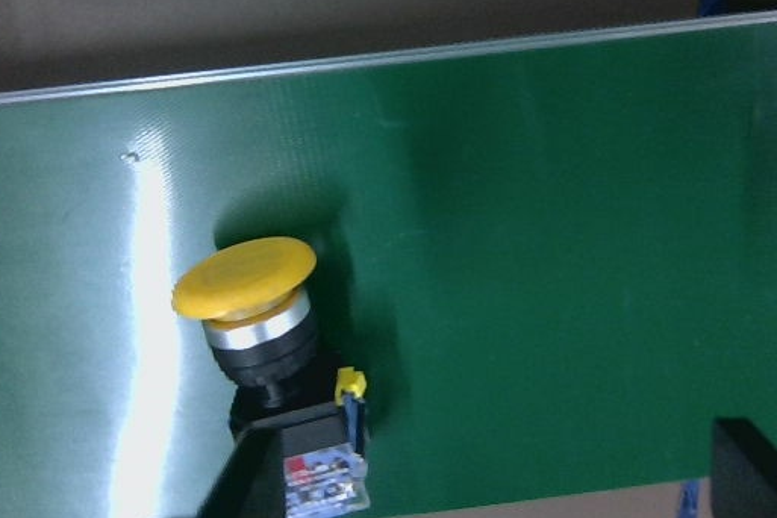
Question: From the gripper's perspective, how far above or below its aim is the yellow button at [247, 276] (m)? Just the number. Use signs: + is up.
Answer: +0.031

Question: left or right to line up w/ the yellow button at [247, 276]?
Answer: left

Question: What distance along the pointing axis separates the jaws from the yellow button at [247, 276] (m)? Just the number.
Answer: 0.028

